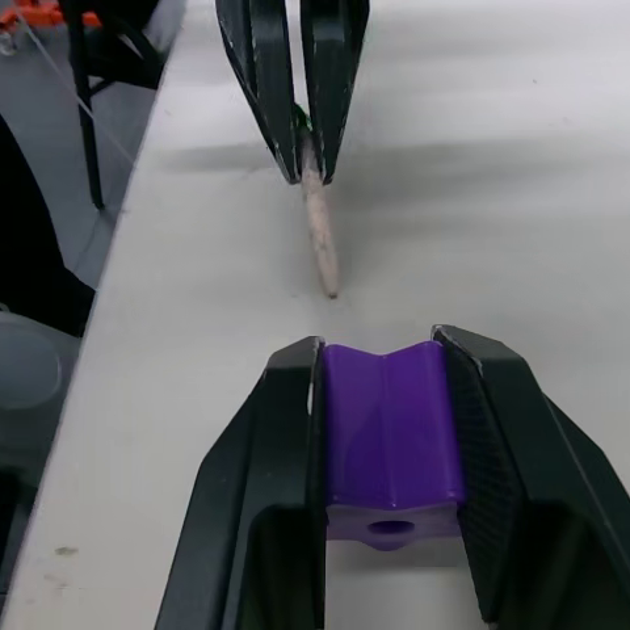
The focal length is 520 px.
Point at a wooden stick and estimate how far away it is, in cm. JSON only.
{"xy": [311, 177], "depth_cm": 12.1}
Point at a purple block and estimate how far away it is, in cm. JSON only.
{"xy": [397, 491], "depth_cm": 7.6}
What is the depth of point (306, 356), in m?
0.085
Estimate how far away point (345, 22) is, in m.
0.123
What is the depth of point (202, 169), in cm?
19.6
